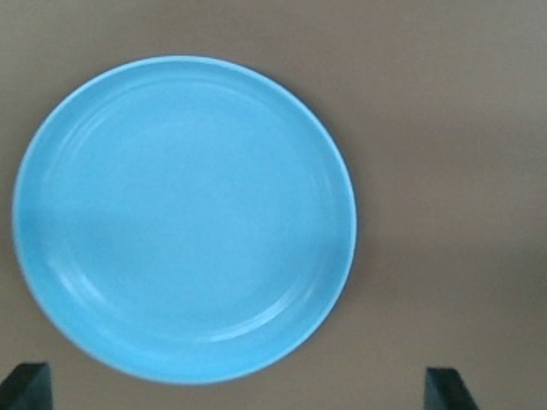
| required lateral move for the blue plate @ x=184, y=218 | left |
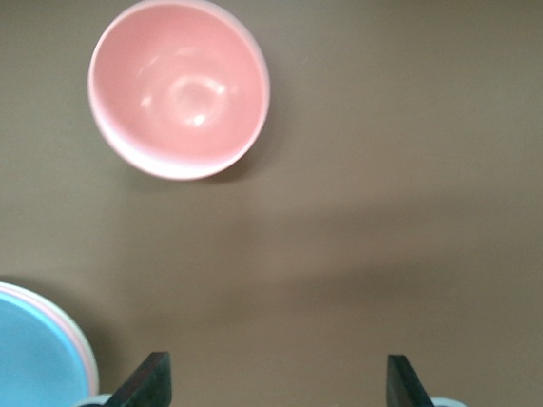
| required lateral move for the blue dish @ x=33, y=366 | left |
